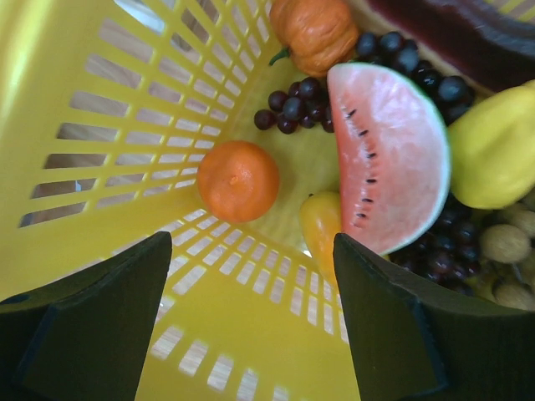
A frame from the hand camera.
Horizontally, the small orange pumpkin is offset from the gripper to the right.
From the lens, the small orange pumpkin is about 24.8 centimetres away.
